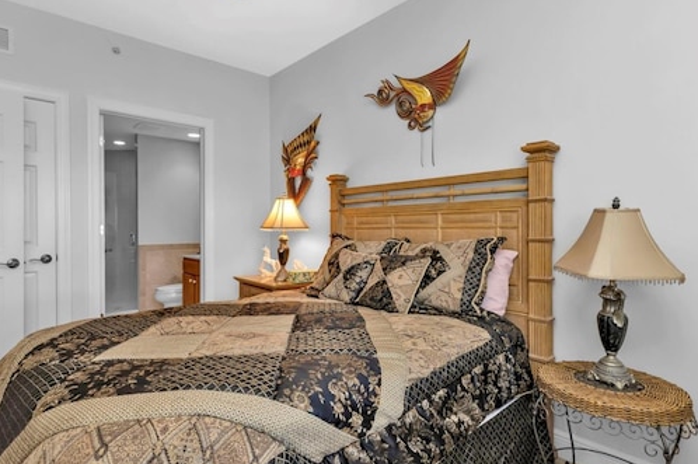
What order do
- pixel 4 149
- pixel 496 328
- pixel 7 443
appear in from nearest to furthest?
1. pixel 7 443
2. pixel 496 328
3. pixel 4 149

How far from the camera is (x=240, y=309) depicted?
6.80ft

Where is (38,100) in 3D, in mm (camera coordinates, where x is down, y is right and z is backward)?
(-949, -2242, -2897)

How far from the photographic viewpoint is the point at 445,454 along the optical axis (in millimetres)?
1481

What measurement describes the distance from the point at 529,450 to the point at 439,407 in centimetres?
80

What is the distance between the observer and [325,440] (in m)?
1.14

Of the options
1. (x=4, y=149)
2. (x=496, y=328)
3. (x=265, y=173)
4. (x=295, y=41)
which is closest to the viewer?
(x=496, y=328)

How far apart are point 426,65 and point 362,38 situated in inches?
28.9

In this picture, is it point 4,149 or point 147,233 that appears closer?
point 4,149

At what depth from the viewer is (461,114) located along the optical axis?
102 inches

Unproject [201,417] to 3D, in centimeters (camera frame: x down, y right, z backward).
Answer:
(45, -36, -98)

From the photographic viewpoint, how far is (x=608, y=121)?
6.57ft

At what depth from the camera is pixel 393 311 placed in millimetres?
2135

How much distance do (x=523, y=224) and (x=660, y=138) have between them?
677 mm

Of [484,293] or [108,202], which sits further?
[108,202]

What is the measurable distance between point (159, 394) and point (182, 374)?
0.38 feet

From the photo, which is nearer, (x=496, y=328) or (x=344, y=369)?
(x=344, y=369)

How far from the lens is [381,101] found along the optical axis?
3.00 m

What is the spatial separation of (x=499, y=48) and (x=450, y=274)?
133 centimetres

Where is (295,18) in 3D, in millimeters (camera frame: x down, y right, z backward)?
(-1593, -410, -3102)

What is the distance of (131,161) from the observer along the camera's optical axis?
19.3 ft

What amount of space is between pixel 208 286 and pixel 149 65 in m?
1.98

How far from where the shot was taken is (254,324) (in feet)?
5.76
